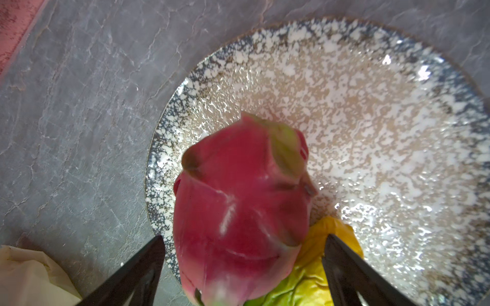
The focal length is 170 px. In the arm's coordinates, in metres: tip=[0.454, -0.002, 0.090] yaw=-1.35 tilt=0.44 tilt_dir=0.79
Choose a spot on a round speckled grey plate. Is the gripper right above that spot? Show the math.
Round speckled grey plate: at (387, 112)
Where the gripper would land: (242, 247)
Gap right in the image ≈ 0.094 m
Gap up in the image ≈ 0.074 m
Image right, in the arm's axes = (cos(yaw), sin(yaw)) = (cos(-1.35), sin(-1.35)) = (0.219, -0.976)
Image up, in the arm's axes = (-sin(yaw), cos(yaw)) = (0.976, 0.219)
Move = gap right × image right + gap up × image up = 0.094 × (0.219, -0.976) + 0.074 × (0.976, 0.219) = (0.093, -0.076) m
Goal = tip + move = (0.454, -0.002) + (0.093, -0.076) = (0.547, -0.078) m
Distance to move = √(0.093² + (-0.076)²) = 0.120 m
Lined up (within 0.02 m)? 0.120 ≥ 0.02, so no
